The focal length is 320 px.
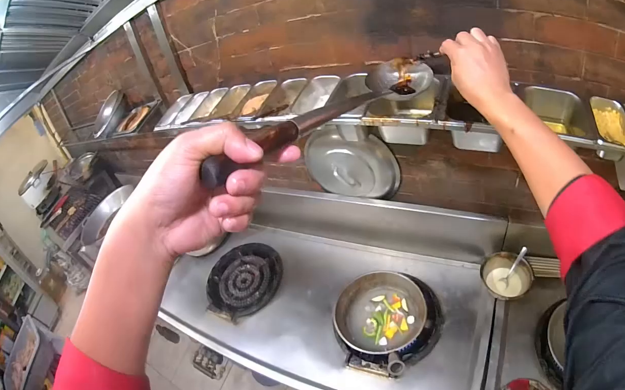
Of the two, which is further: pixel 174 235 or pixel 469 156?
pixel 469 156

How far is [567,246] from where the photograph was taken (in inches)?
9.77

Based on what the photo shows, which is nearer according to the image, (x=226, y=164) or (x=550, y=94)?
(x=226, y=164)

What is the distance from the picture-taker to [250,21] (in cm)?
81.5

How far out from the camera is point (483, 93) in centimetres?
36.3

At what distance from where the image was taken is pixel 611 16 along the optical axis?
1.173 ft

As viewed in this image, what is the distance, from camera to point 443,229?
953mm

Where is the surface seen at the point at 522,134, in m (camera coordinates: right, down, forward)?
(0.249, -0.080, 0.313)

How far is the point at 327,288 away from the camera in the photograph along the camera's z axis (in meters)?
1.064

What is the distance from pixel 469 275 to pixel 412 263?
0.212m

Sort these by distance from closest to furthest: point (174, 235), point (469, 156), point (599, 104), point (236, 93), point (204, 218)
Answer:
1. point (174, 235)
2. point (204, 218)
3. point (599, 104)
4. point (469, 156)
5. point (236, 93)

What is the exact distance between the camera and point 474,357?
2.362 ft

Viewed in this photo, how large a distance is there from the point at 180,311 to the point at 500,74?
129.2 centimetres

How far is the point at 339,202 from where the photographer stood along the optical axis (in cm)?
113.4

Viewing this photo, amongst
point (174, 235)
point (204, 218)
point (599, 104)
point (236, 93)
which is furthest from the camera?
point (236, 93)

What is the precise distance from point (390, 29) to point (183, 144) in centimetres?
64.8

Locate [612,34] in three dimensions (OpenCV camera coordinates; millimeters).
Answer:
(622, -387, 381)

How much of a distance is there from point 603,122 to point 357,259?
0.925 meters

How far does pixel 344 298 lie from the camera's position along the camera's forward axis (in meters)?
0.943

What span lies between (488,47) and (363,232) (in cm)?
87.0

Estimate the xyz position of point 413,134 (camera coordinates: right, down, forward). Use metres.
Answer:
(0.215, -0.135, 0.650)

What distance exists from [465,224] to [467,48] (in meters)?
0.671

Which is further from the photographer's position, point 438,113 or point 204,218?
point 438,113
